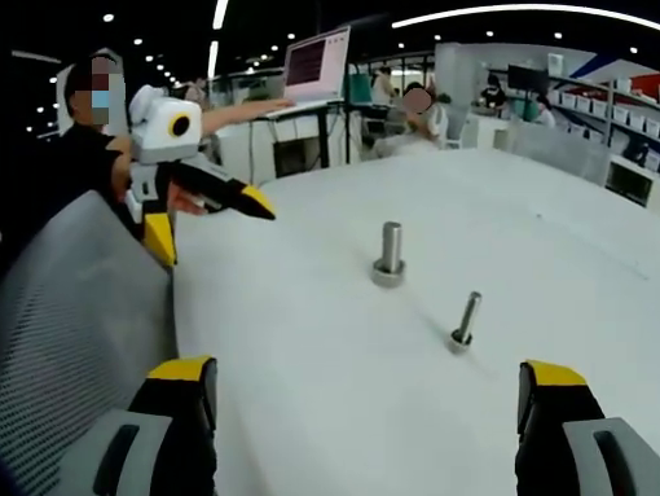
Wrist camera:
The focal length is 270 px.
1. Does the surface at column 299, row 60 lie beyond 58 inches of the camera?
No.
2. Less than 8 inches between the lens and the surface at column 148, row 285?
No.
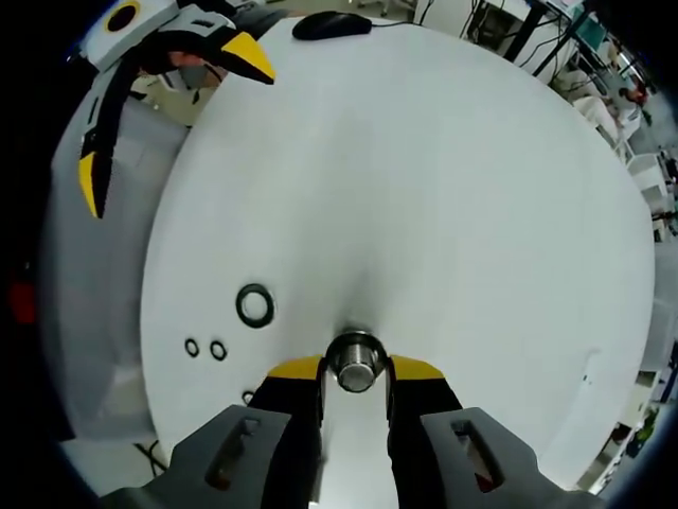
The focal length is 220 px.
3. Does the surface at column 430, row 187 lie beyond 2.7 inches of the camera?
Yes.
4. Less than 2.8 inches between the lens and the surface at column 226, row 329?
No.
